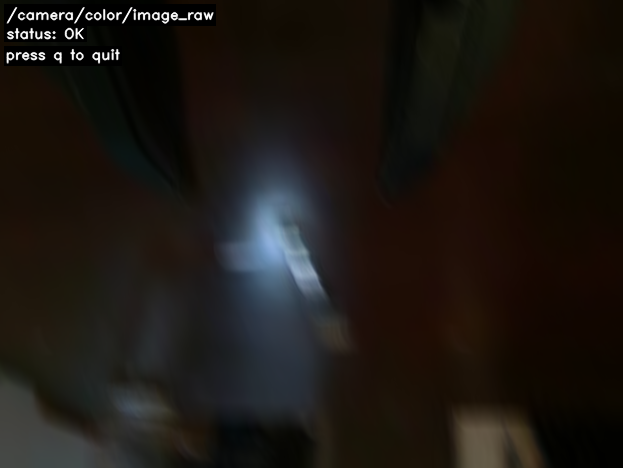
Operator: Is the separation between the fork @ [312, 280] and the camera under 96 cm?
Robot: Yes
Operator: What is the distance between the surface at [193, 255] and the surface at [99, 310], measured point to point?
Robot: It's about 14.2 cm.
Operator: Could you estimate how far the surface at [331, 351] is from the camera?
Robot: Estimated at 52.2 cm.
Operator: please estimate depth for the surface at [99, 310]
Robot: It's 47.3 cm away.
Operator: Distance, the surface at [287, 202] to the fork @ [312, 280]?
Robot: 9.6 cm or so.
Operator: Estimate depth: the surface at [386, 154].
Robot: 9.5 cm or so.
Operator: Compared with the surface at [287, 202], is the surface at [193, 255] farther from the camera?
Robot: Yes
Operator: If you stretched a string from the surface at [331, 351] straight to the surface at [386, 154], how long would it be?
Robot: It's about 44.6 cm.
